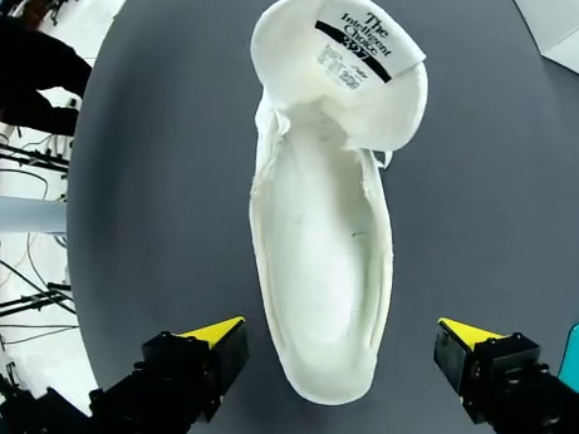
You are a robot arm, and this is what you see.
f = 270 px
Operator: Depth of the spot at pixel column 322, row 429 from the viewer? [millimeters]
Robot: Close to 218 millimeters.
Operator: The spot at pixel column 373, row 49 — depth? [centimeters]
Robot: 7.5 centimeters.
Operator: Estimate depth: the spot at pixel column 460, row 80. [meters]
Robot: 0.213 meters, roughly.
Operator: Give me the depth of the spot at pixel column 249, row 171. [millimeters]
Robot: Somewhere near 236 millimeters.
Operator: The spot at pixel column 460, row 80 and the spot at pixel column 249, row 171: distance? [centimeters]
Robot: About 24.1 centimeters apart.
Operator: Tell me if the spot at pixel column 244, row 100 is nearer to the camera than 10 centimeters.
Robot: no
